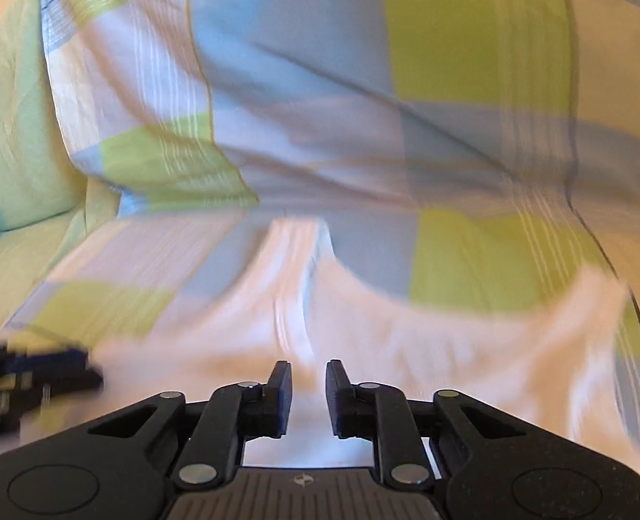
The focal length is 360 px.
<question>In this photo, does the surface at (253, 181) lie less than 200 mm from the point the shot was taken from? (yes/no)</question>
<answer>no</answer>
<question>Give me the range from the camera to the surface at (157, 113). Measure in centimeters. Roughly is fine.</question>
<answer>33 cm</answer>
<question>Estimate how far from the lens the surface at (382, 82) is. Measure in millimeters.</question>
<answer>285 mm</answer>
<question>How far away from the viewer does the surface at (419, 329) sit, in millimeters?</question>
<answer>193 mm</answer>
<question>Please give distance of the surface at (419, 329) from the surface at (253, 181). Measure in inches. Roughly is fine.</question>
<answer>10 in</answer>
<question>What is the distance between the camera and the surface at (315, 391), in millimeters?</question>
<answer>164 mm</answer>
